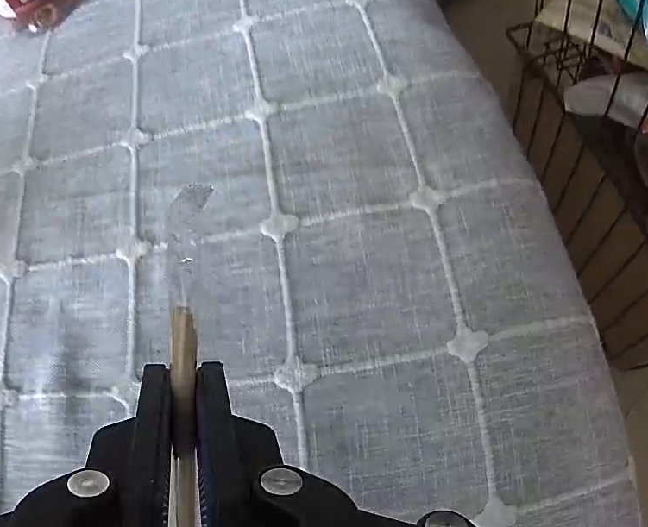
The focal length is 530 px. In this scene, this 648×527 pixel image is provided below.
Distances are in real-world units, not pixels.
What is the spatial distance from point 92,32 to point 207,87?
0.113 metres

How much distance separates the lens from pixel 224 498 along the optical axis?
76 mm

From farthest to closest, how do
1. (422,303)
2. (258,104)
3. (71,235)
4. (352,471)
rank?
(258,104) > (71,235) > (422,303) > (352,471)

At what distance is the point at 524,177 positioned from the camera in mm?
244

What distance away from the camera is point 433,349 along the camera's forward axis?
213 millimetres

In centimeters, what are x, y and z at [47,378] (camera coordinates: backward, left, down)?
(-22.1, 12.7, 5.6)

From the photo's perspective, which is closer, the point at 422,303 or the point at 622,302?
the point at 422,303

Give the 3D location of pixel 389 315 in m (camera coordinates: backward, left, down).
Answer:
(-0.222, -0.028, 0.021)

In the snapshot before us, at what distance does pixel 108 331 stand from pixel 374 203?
13.6 centimetres

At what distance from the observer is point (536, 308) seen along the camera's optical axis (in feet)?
0.706

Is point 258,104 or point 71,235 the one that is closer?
point 71,235

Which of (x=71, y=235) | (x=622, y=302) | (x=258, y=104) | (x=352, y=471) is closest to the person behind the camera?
(x=352, y=471)

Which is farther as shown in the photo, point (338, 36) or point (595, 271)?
point (595, 271)

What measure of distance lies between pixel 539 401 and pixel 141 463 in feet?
0.552

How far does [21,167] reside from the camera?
0.897ft

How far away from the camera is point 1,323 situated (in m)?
0.234

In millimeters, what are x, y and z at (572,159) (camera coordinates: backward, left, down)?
(-406, -213, -81)

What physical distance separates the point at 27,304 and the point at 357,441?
0.570 feet

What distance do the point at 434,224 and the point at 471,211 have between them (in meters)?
0.019

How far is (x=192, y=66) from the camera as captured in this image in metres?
0.291

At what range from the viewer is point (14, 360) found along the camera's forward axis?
22.5 centimetres

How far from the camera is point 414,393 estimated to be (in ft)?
0.677

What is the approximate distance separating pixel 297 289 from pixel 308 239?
0.024 meters
